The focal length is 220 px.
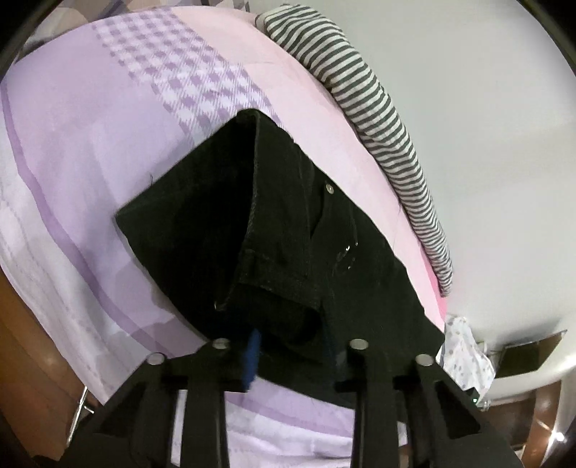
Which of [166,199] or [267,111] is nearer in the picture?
[166,199]

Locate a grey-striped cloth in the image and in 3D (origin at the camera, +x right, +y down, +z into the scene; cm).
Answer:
(364,93), at (13.8, -27.5, 32.5)

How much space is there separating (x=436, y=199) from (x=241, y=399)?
0.742 m

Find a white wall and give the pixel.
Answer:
(486, 107)

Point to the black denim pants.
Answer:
(274,231)

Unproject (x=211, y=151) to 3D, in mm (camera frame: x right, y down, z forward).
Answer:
(-63, -74, 161)

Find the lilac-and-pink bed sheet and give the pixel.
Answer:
(82,172)

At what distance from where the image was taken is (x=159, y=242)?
0.123 meters

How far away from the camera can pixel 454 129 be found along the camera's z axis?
42.4cm

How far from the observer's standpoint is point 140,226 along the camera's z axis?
115 millimetres

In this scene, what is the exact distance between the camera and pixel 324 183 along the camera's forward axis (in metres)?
0.215

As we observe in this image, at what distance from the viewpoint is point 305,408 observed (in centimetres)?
17.2

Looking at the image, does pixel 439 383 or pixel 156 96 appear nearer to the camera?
pixel 439 383

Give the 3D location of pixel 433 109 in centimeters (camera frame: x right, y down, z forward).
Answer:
(38.4, -35.6, 41.8)

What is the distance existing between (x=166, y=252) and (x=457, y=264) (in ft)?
3.256

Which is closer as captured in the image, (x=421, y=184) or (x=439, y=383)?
(x=439, y=383)

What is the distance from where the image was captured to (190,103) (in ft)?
0.529

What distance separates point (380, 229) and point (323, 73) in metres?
0.306

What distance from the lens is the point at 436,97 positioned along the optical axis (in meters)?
0.390

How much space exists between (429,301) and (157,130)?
0.730 metres

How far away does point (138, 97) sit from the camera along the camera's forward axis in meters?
0.126
